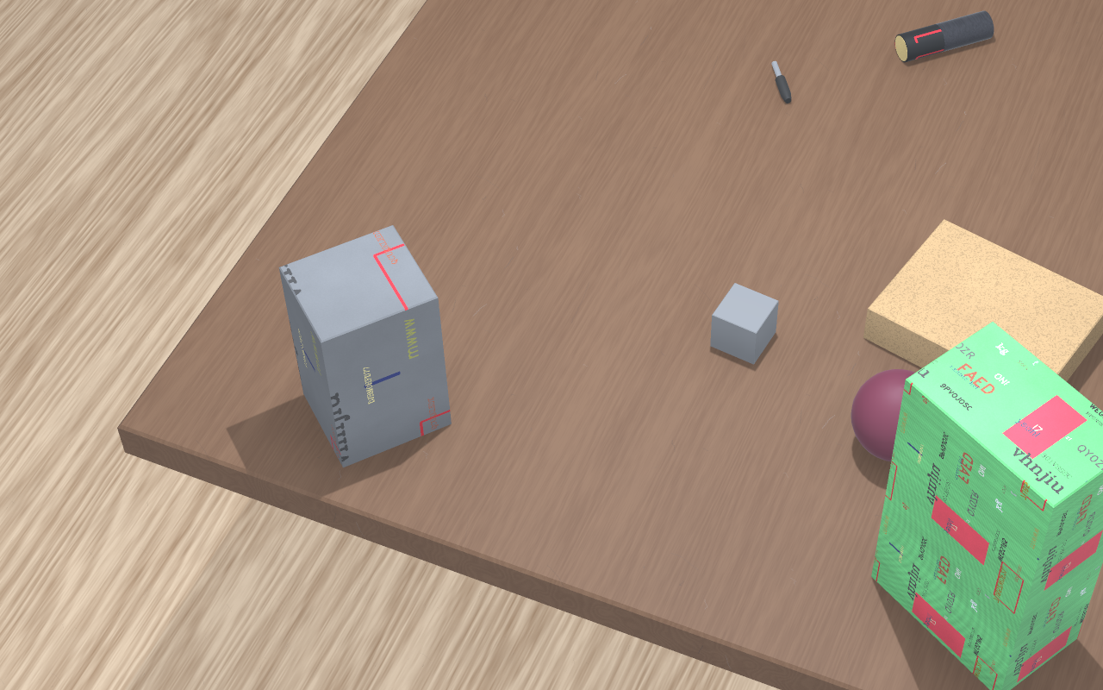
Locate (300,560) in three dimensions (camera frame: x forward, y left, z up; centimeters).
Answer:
(211.6, 26.6, -22.8)

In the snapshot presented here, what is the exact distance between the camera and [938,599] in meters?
1.118

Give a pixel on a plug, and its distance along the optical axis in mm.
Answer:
(782, 84), 1435 mm

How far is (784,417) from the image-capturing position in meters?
1.250

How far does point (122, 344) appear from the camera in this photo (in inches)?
91.18

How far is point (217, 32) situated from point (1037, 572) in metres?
1.859

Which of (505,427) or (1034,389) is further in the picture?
(505,427)

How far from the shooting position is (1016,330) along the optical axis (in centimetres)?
125.2

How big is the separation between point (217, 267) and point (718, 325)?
4.041 feet

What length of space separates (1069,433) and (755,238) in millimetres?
383

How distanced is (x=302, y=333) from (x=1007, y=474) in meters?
0.429

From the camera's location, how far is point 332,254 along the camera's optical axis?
118.5 centimetres

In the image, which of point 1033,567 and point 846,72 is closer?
point 1033,567

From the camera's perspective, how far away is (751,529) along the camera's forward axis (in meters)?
1.197

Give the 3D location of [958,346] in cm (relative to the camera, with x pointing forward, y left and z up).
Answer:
(104.4, -21.3, -0.1)

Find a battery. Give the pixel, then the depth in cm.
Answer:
(944,36), 144.8 cm

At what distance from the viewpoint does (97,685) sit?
6.644 ft

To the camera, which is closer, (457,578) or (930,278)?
(930,278)

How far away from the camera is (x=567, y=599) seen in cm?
118.5
